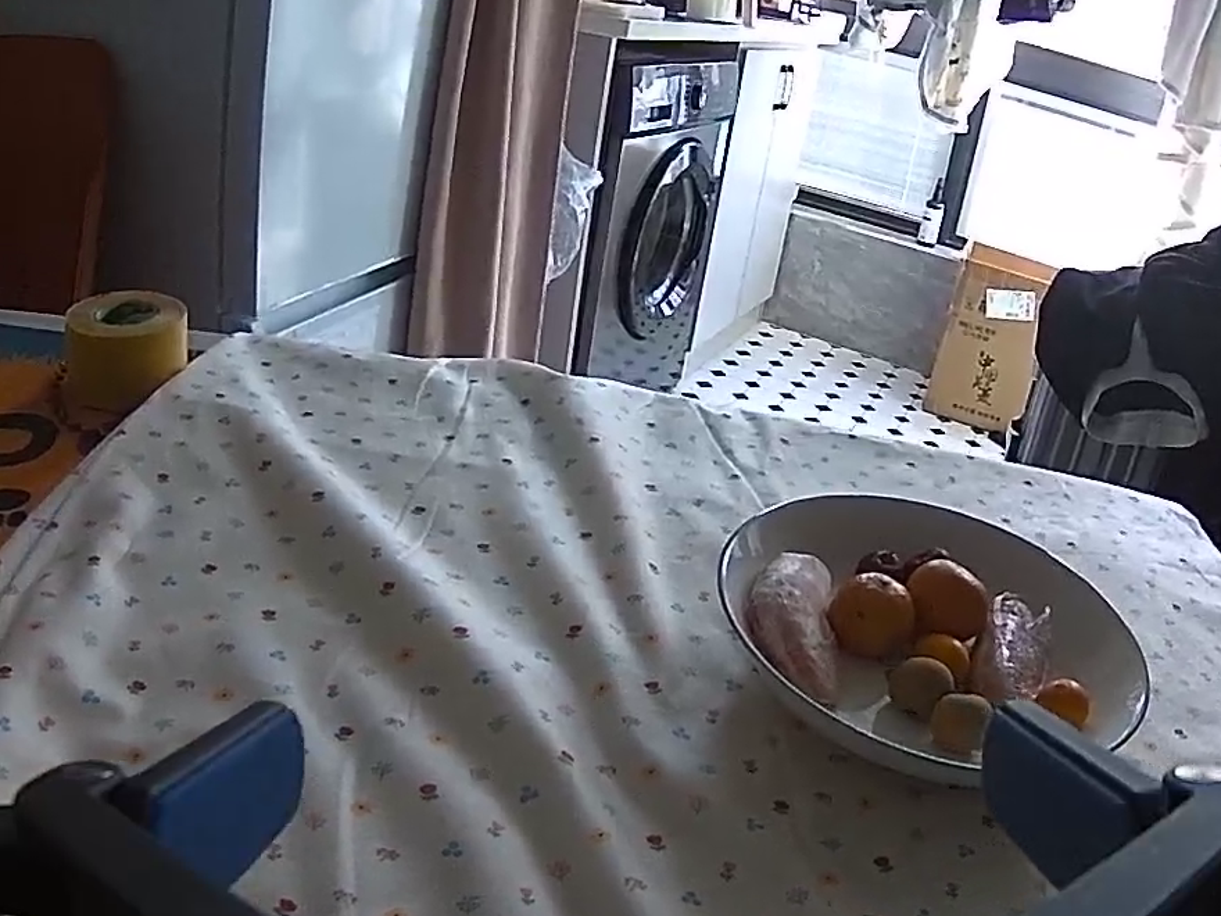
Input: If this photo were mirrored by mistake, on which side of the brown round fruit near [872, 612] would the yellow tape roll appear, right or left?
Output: Right
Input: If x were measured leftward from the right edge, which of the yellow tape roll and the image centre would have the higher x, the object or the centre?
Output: The object
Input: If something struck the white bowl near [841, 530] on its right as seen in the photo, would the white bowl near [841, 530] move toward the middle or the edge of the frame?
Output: The middle
